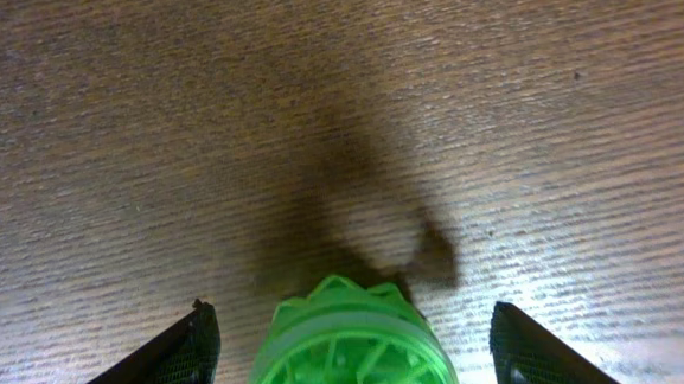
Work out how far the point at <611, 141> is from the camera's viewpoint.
10 centimeters
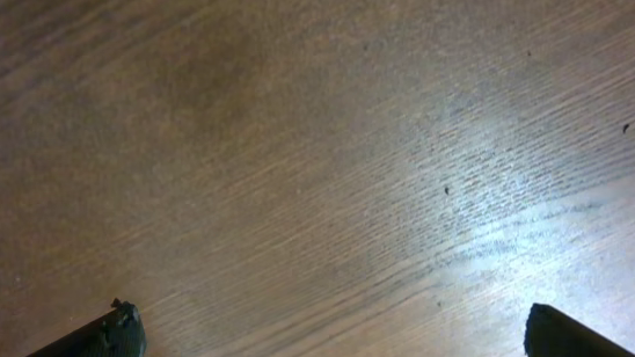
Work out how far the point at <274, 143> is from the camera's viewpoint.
16 centimeters
